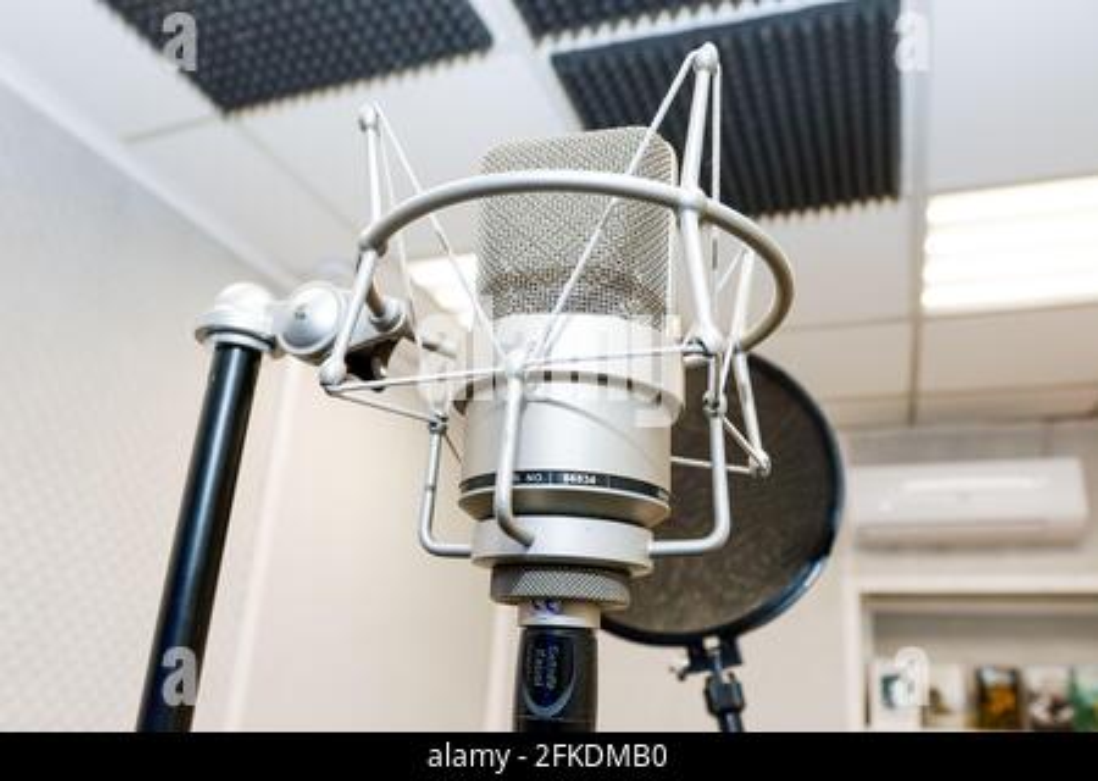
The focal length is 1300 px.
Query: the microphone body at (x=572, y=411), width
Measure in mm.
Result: 66 millimetres.
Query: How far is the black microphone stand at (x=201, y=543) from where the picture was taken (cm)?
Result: 43.6 centimetres.
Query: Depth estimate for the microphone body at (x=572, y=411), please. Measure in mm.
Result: 389 millimetres.
